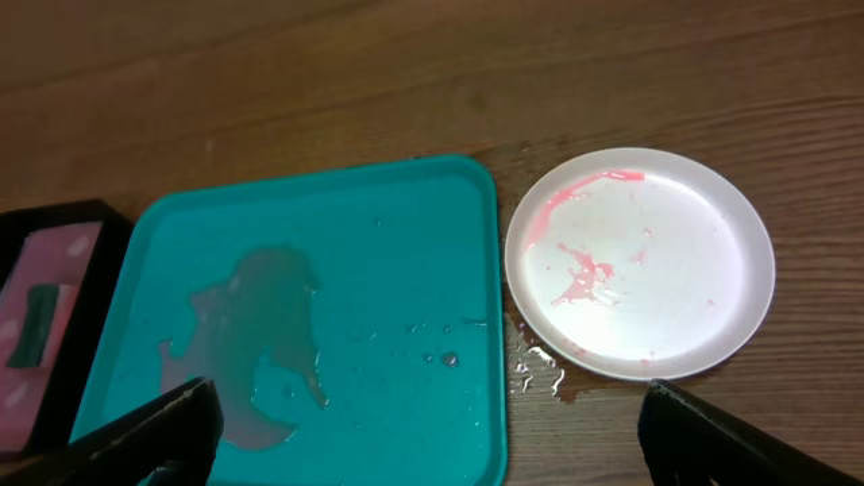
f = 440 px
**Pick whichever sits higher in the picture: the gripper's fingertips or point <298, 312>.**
Point <298, 312> is higher in the picture.

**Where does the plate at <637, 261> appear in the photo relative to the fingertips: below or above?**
In the photo, the plate at <637, 261> is above the fingertips.

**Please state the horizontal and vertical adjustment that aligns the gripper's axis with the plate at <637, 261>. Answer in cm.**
Move the gripper 16 cm to the right and 9 cm down.

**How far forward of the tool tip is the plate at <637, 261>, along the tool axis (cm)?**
About 23 cm along the axis.

